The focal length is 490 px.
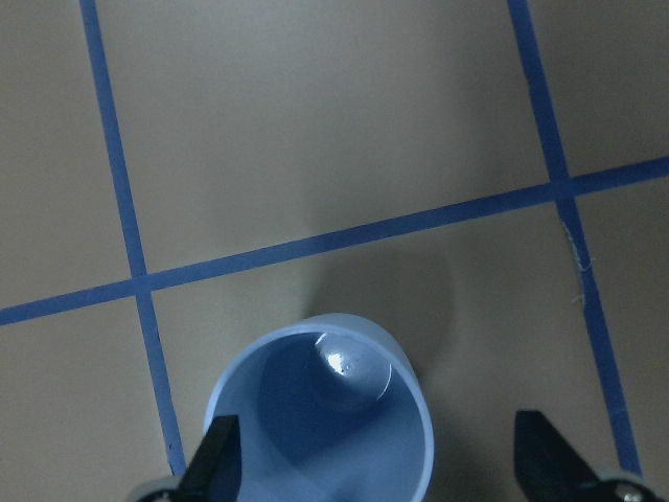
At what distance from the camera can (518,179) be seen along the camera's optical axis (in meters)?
0.26

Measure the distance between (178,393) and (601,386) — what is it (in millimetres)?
238

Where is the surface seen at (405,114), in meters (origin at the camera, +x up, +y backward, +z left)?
(0.074, -0.267, -0.034)

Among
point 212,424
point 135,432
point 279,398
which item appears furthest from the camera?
point 135,432

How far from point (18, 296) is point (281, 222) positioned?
174 millimetres

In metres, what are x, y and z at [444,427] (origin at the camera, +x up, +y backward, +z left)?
(-0.099, -0.272, -0.057)

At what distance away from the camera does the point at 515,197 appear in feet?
0.86

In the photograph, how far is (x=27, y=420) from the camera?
1.002ft

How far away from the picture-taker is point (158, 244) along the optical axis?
0.947 ft

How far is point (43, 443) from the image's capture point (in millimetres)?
305

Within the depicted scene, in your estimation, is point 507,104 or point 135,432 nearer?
point 507,104

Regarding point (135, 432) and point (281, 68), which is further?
point (135, 432)

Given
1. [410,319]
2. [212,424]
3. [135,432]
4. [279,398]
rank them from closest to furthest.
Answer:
[212,424] → [279,398] → [410,319] → [135,432]

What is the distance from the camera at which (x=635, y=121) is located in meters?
0.25

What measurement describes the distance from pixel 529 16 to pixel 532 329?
16.6 centimetres

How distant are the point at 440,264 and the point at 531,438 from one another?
148 millimetres

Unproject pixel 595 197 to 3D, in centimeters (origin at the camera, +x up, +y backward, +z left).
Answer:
(2.8, -25.6, -13.2)

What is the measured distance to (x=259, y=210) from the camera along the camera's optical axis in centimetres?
28.0

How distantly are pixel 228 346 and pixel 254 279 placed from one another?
0.140 feet

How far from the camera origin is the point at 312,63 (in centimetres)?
27.3

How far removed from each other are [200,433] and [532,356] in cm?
19.6

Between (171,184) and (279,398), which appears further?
(171,184)

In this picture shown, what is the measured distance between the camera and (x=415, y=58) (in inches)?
10.44
